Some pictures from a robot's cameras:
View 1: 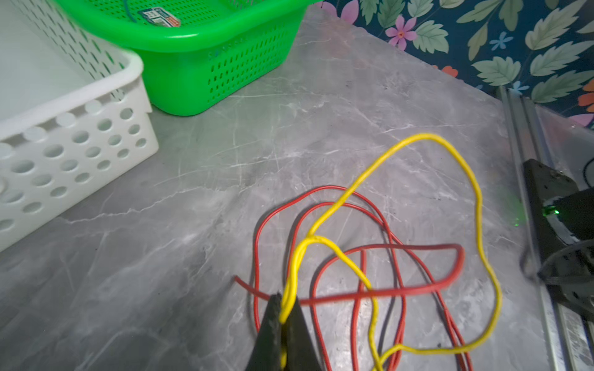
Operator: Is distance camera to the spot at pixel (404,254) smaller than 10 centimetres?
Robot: No.
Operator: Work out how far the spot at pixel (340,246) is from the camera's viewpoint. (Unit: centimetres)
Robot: It's about 19.1 centimetres away.
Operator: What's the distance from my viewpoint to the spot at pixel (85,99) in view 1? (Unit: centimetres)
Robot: Looks like 12.1 centimetres.
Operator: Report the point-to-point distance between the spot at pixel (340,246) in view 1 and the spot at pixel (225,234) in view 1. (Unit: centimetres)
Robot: Around 10.4 centimetres, point to point.
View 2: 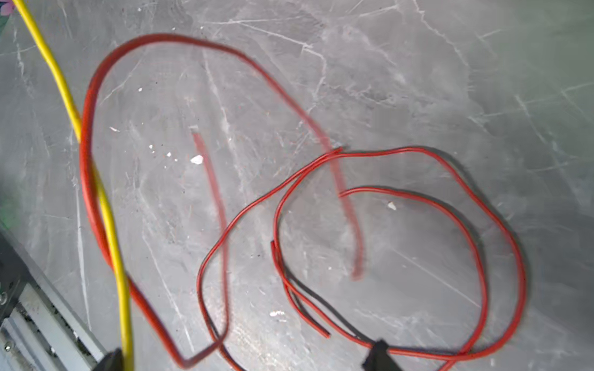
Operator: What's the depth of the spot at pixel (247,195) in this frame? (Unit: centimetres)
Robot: The depth is 30.8 centimetres.
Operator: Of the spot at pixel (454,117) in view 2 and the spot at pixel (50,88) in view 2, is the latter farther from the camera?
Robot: Yes.
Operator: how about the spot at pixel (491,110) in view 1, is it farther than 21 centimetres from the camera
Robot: Yes.
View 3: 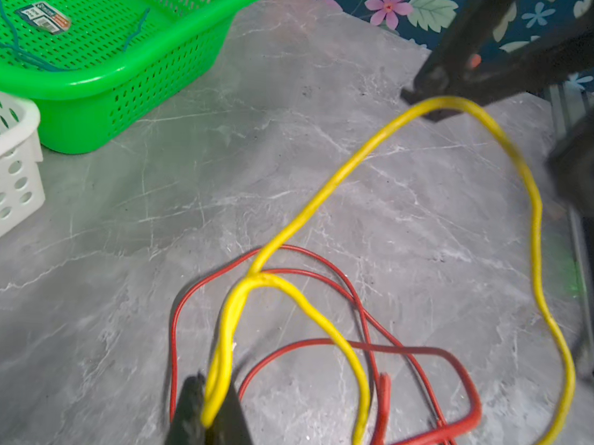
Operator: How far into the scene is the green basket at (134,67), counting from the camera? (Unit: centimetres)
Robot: Depth: 19.7 centimetres.
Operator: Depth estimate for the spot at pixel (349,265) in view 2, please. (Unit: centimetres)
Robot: Maybe 27.2 centimetres.
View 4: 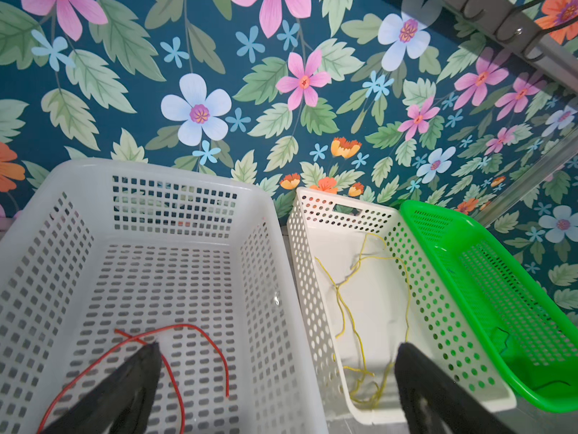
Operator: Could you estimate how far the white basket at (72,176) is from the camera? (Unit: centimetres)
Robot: 27.2 centimetres or so.
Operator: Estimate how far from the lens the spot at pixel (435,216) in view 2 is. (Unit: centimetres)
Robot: Close to 26.2 centimetres.
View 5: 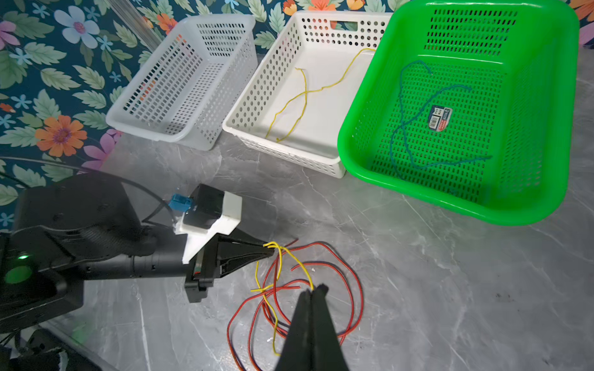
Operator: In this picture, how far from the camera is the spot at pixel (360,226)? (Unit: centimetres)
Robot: It's 36.1 centimetres away.
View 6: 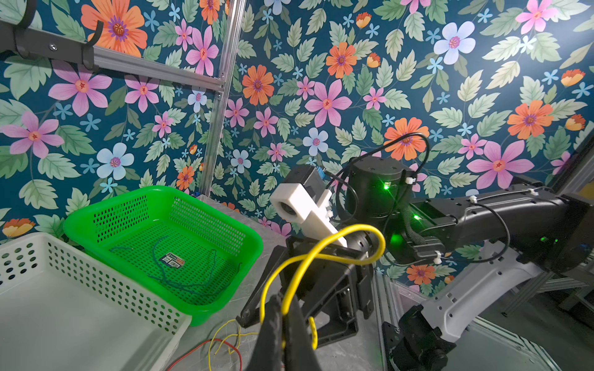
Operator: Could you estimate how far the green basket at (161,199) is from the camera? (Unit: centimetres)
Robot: About 61.9 centimetres from the camera.
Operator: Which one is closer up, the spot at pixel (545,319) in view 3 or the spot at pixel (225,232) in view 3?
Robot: The spot at pixel (225,232) in view 3 is nearer the lens.
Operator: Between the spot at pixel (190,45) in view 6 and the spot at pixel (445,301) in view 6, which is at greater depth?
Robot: the spot at pixel (190,45) in view 6
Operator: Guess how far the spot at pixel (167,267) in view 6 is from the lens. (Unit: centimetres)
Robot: Roughly 51.5 centimetres from the viewpoint.
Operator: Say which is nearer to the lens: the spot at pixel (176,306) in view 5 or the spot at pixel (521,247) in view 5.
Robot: The spot at pixel (521,247) in view 5 is the nearer one.
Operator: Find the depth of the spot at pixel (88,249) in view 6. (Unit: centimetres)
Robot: Roughly 39.1 centimetres.
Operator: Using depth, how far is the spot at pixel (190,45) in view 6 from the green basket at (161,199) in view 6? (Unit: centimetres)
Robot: Estimated: 41.8 centimetres.
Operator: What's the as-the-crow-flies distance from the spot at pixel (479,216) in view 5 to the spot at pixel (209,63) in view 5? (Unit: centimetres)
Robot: ~75.2 centimetres
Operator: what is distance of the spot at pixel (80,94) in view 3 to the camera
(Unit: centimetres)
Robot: The camera is 17.4 centimetres from the spot at pixel (80,94) in view 3.
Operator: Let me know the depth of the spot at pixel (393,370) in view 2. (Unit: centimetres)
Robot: Roughly 9.2 centimetres.
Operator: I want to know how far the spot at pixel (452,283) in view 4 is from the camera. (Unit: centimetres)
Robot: Around 41.2 centimetres.
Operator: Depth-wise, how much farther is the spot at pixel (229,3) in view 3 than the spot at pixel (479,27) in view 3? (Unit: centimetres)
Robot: 14.5 centimetres farther.
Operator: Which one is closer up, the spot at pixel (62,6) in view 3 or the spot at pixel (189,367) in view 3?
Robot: The nearer one is the spot at pixel (189,367) in view 3.
